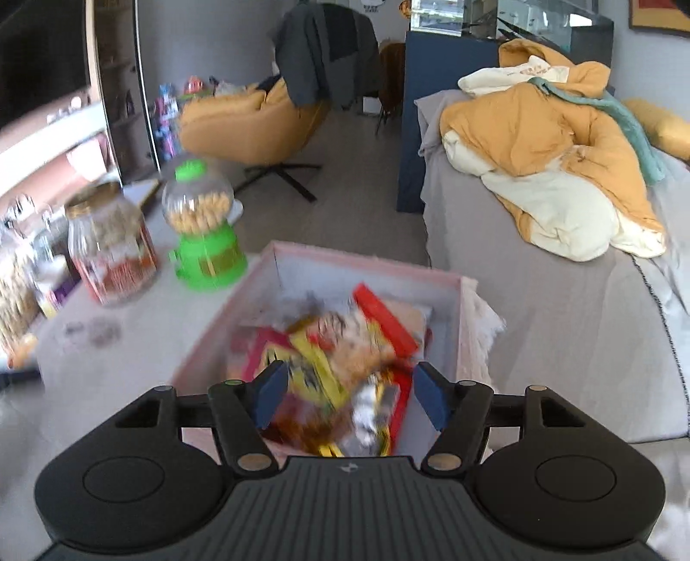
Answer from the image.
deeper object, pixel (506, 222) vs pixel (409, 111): Pixel (409, 111)
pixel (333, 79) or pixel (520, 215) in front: Pixel (520, 215)
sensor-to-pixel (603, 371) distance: 0.362 meters
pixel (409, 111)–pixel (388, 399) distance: 1.372 meters
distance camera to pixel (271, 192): 1.764 meters
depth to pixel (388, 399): 0.226 meters
